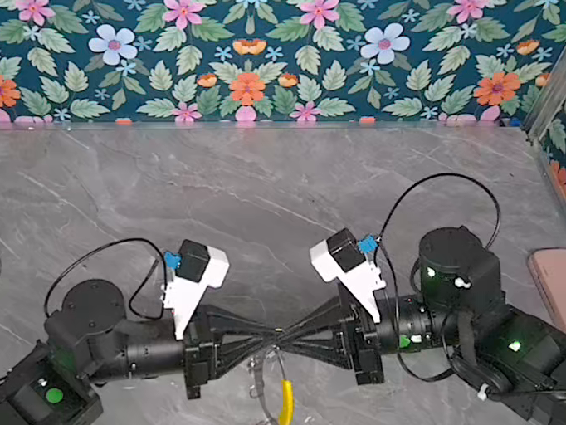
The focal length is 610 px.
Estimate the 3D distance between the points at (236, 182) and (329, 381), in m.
0.404
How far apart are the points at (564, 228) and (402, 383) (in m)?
0.482
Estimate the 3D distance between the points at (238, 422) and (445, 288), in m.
0.424
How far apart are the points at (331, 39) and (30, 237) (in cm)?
64.9
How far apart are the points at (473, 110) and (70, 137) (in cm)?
82.3
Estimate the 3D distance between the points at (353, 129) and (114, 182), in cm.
49.3
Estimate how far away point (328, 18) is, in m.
1.082
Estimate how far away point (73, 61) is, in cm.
115.3
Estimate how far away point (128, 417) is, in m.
0.875
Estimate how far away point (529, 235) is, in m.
1.076
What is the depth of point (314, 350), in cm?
64.2
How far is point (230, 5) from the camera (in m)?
1.057
